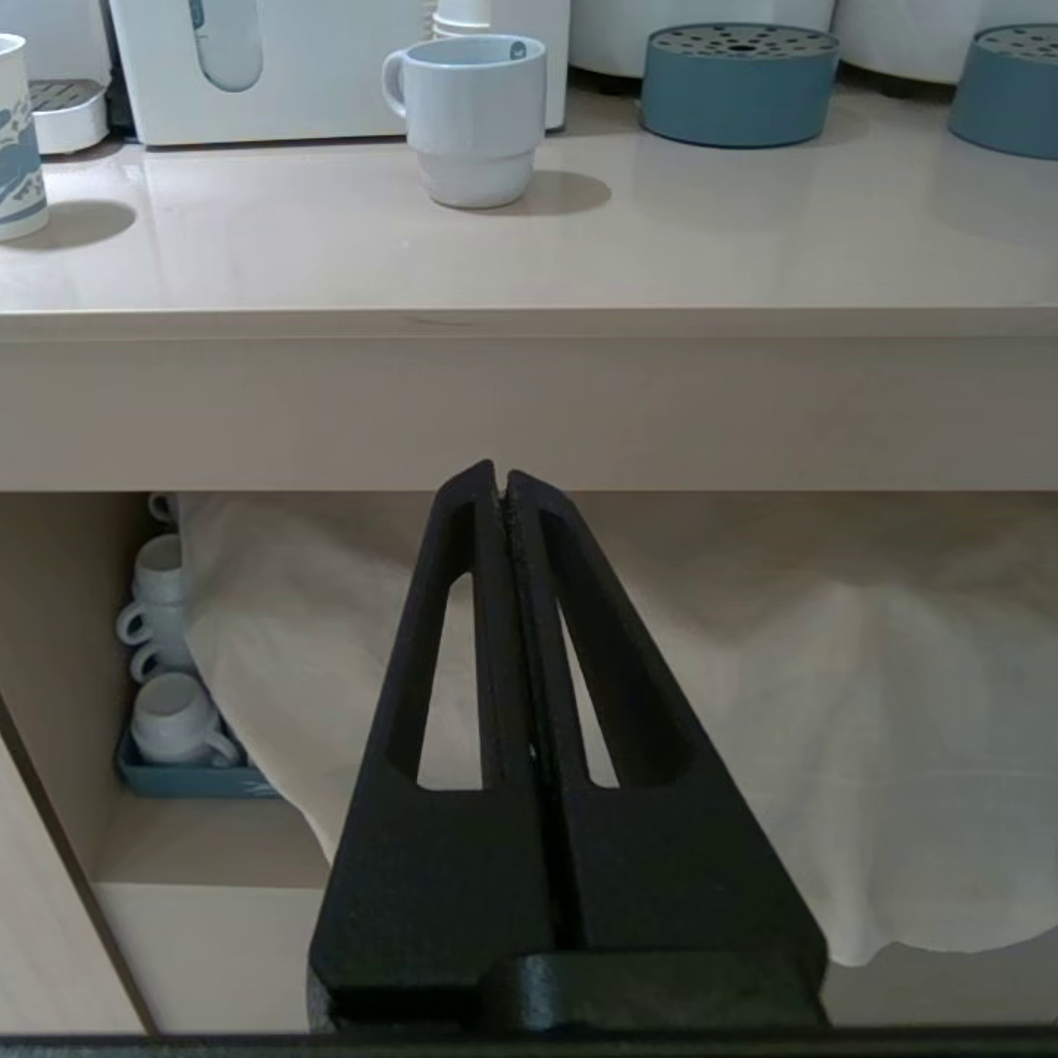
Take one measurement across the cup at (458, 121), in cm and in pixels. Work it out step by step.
Physical size ≈ 7.3 cm
Opposite edges: (406, 121), (544, 121)
Size in the image = 544 − 406 = 138 px
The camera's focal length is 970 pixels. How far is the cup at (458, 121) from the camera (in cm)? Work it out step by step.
Distance from the camera = focal length × physical size / size in the image = 970 × 7.3 / 138 = 51.3 cm
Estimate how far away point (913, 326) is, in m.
0.43
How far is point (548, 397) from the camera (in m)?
0.47
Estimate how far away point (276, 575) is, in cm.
76.7
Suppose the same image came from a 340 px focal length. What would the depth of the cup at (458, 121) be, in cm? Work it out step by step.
Distance from the camera = focal length × physical size / size in the image = 340 × 7.3 / 138 = 18.0 cm
